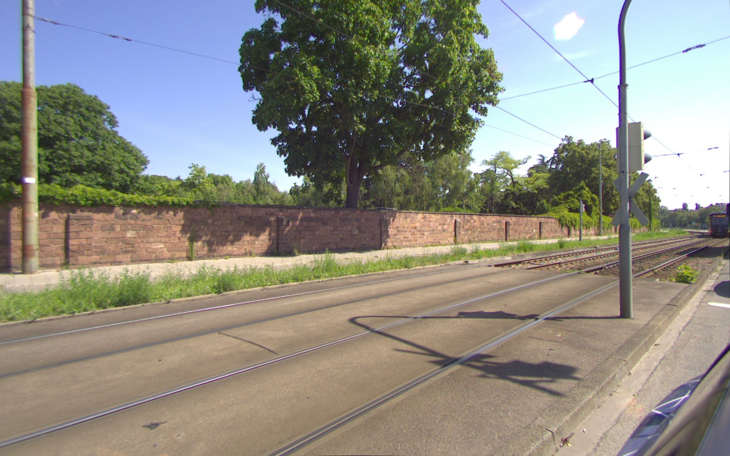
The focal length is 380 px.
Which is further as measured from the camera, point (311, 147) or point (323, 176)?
point (323, 176)

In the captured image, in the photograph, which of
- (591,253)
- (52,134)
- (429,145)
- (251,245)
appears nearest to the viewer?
(251,245)

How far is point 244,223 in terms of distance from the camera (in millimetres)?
14587

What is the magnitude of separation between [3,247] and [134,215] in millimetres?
3197

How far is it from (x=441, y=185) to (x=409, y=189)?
22.0 ft

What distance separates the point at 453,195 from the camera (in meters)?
52.8

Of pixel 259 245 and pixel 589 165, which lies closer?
pixel 259 245

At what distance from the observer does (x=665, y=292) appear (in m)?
7.82

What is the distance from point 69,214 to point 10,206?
1.28m

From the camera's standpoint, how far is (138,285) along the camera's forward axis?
7.38 m

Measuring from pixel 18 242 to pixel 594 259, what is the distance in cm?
2098

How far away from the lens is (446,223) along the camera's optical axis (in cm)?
2396

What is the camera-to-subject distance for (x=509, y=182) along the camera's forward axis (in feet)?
212

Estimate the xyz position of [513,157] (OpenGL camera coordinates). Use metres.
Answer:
(25.15, 10.44, -61.81)

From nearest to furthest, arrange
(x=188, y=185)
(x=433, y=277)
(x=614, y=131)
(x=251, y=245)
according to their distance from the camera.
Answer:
1. (x=614, y=131)
2. (x=433, y=277)
3. (x=251, y=245)
4. (x=188, y=185)

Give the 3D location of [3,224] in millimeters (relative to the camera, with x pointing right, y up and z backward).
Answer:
(-8894, -10, -9413)

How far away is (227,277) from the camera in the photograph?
8.58m

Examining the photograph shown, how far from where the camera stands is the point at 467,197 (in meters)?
52.2

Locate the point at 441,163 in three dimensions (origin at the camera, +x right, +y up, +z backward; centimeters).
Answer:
(1164, 832, -5401)

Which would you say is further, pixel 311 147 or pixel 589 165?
pixel 589 165

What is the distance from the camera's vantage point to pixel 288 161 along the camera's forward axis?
51.2 feet

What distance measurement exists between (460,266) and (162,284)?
919 centimetres

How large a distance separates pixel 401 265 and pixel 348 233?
6.38 meters
